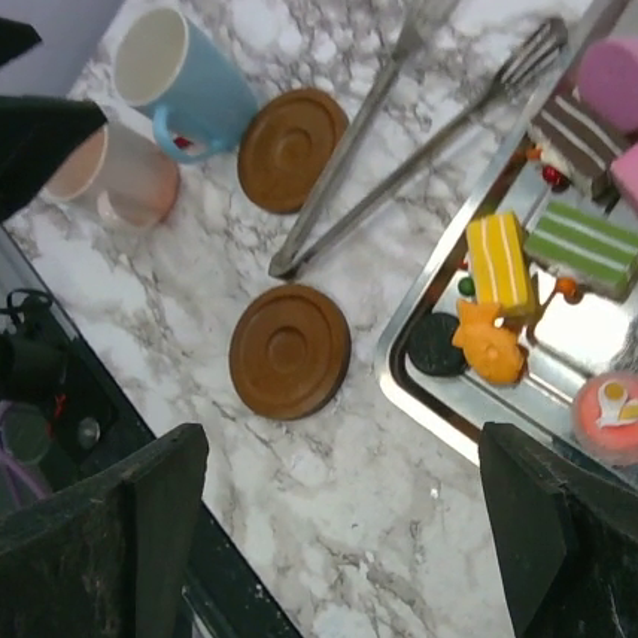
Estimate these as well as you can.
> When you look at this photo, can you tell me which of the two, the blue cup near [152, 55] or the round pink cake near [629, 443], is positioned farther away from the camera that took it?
the blue cup
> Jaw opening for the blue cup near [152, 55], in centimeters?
approx. 7.6 centimeters
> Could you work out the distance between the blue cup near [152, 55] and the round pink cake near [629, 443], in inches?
approx. 18.6 inches
